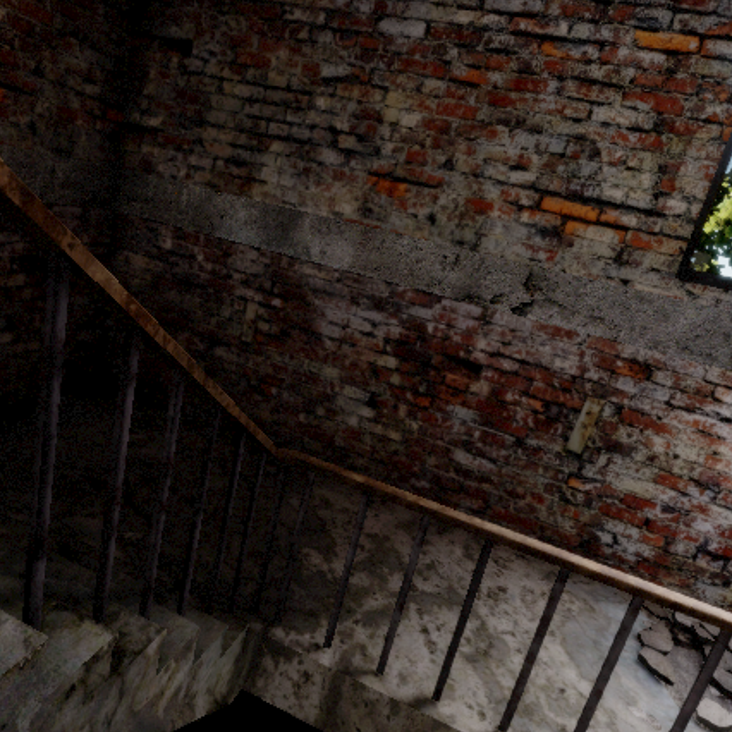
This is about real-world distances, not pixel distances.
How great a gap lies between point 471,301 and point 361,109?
1349 millimetres

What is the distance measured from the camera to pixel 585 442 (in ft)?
11.0

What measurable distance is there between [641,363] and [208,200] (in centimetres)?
293

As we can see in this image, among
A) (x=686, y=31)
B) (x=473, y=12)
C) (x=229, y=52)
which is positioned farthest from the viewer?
(x=229, y=52)

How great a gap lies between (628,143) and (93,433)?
12.0 feet

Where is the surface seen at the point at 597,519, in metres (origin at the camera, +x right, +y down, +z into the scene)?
(1.38, 0.93, 3.41)

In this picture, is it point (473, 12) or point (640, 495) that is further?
point (640, 495)

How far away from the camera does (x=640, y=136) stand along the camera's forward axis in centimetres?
298

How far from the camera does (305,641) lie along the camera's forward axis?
2.33 m

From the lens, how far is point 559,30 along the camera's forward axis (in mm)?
2990

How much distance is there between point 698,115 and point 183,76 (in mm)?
3088

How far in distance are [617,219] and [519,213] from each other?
51 centimetres

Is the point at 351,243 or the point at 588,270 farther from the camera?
the point at 351,243

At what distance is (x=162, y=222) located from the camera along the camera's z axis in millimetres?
3901

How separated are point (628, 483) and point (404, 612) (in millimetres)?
1573

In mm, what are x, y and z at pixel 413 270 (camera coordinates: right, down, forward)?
(285, -594, 3448)

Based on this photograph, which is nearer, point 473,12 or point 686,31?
point 686,31

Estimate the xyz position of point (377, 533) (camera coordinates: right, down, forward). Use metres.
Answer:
(0.06, 1.00, 3.28)

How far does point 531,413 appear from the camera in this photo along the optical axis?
340 cm

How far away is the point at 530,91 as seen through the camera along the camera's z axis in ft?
10.1

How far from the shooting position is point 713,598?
10.8ft

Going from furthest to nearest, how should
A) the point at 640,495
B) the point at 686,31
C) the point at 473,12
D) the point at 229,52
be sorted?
1. the point at 229,52
2. the point at 640,495
3. the point at 473,12
4. the point at 686,31

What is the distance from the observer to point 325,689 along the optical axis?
2.27m
